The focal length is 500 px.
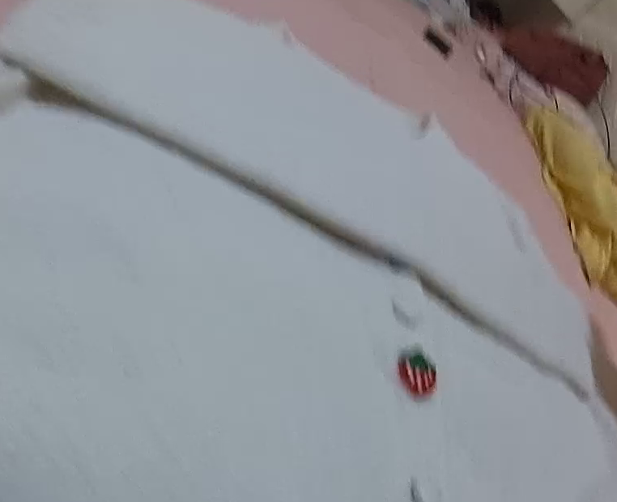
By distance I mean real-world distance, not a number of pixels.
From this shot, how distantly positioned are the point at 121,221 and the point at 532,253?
368mm

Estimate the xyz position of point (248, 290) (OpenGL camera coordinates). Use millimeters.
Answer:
(-20, -13, -167)

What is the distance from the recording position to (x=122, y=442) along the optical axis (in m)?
0.11

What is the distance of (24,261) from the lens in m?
0.12

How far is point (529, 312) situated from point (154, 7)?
0.31 meters

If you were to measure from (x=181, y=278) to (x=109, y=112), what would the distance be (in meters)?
0.09

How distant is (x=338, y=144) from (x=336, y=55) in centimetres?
22.3

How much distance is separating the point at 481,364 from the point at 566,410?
102 millimetres

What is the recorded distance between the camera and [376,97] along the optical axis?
426 mm

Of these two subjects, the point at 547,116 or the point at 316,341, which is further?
the point at 547,116

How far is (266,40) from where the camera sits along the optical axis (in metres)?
0.36

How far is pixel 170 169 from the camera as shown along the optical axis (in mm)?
186

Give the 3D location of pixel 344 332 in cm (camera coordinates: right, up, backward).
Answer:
(1.3, -2.9, -18.2)

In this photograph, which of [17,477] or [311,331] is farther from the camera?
[311,331]

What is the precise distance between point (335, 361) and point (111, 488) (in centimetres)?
9.1

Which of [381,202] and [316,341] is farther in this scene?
[381,202]

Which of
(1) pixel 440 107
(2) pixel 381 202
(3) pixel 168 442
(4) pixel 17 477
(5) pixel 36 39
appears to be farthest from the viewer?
(1) pixel 440 107

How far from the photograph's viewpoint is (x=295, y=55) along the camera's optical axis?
0.37 m

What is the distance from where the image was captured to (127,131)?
0.611 feet

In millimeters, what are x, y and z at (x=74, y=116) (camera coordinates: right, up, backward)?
(-85, 56, -174)

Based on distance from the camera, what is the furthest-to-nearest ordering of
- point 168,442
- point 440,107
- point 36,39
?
point 440,107 → point 36,39 → point 168,442

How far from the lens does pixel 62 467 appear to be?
9.4cm

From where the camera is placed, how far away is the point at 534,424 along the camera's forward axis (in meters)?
0.24
